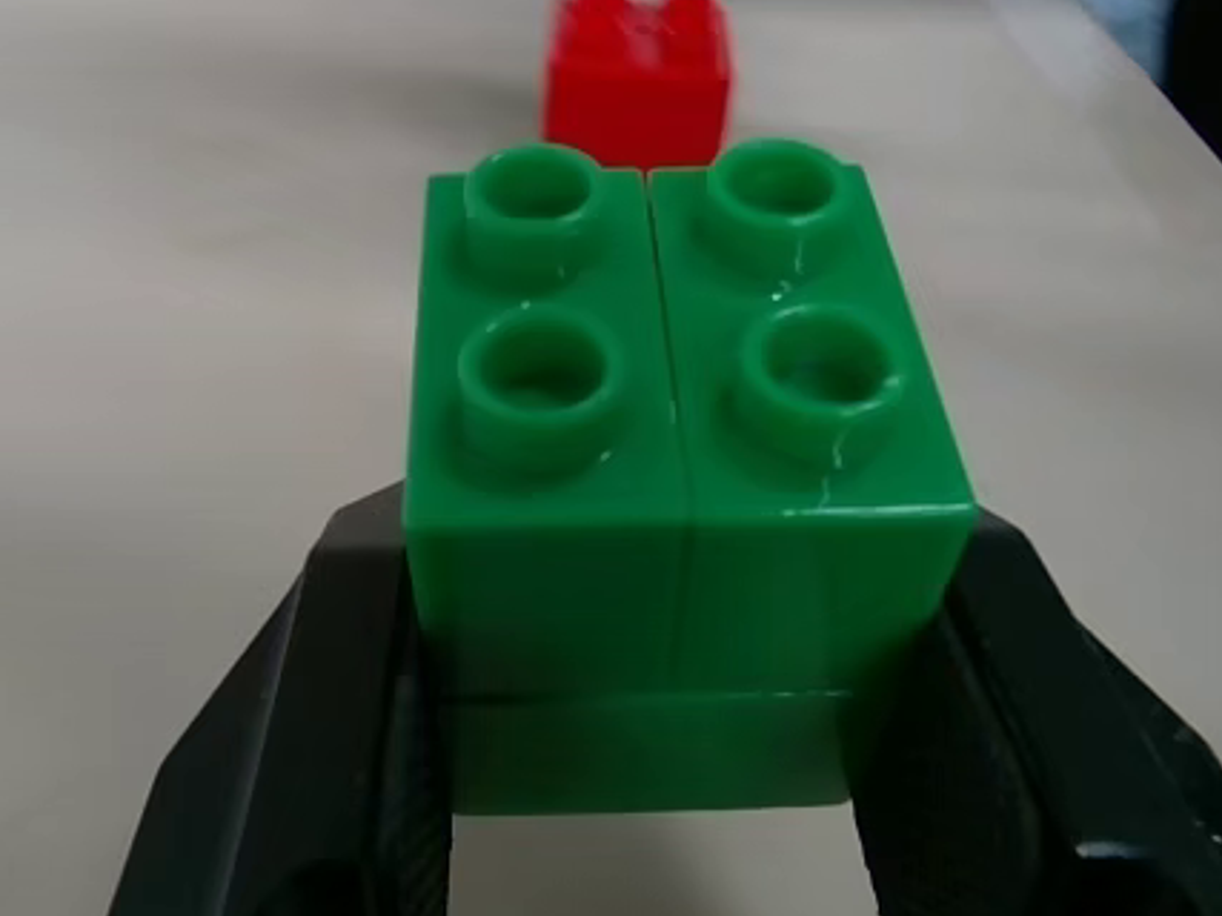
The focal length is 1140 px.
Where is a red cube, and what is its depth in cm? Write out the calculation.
Location: (636, 72)
Edge pixels: (547, 69), (730, 81)
Size in the image = √((730 - 547)² + (81 - 69)²) = 183 px
Real size ≈ 3.0 cm
Distance from the camera = focal length · real size / size in the image = 1140 · 3.0 / 183 = 18.7 cm
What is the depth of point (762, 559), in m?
0.068
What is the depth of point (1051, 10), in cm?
31.6
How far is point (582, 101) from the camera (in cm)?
18.9
